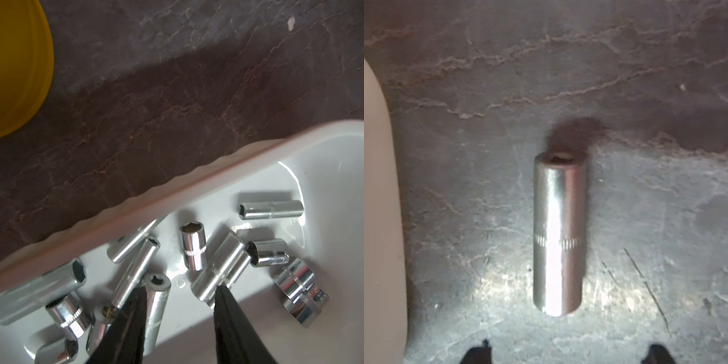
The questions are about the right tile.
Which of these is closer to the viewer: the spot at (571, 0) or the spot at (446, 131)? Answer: the spot at (571, 0)
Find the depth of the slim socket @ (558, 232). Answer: 14.0 cm
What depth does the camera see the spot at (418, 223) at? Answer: 16.5 cm
